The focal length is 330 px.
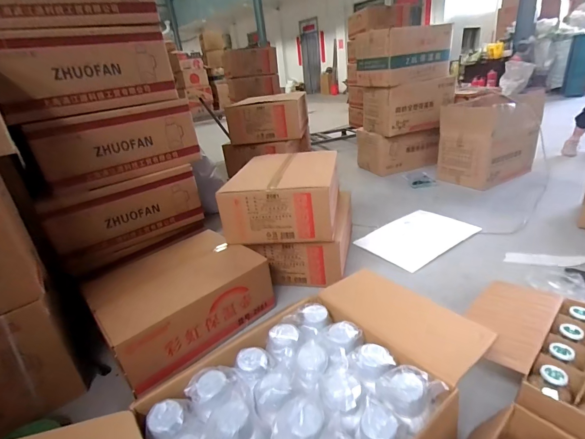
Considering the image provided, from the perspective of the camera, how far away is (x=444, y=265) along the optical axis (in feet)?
5.724

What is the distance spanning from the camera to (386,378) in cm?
86.1

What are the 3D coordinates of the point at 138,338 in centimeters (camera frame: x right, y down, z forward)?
(-55.9, 43.2, 117.9)

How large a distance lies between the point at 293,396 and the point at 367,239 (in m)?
1.384

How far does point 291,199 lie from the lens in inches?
57.94

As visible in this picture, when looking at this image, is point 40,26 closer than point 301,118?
Yes

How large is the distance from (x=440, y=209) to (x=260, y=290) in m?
1.728

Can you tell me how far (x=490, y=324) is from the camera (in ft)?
3.539

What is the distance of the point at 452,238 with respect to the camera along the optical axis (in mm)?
2037

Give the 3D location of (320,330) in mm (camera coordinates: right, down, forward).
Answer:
(91, 361, 1054)

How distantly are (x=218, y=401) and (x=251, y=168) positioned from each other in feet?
4.419

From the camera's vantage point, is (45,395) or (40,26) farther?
(45,395)

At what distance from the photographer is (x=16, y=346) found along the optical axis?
1.109 metres

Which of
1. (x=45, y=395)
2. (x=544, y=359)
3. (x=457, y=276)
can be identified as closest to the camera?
(x=544, y=359)

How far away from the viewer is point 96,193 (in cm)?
149.4

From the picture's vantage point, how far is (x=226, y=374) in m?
0.942

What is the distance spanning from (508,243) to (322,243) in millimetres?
1079

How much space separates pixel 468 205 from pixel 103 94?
2425 millimetres

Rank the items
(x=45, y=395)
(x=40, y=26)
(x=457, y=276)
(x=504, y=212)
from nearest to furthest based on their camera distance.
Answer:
(x=40, y=26) < (x=45, y=395) < (x=457, y=276) < (x=504, y=212)

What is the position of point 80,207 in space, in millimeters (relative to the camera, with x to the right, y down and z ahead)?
(-957, -56, 1469)

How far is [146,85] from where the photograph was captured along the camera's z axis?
1487 mm

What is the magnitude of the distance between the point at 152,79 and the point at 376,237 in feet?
5.082

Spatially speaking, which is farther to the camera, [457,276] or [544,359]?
[457,276]
